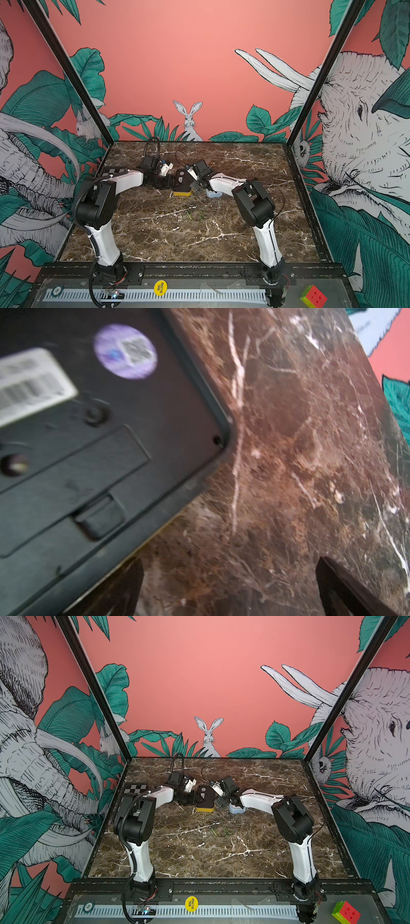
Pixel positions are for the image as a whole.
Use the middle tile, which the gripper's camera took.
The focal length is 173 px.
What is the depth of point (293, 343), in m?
0.175
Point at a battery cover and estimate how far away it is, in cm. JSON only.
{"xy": [64, 489], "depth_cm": 6.8}
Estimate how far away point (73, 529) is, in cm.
6.7
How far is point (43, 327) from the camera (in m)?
0.075
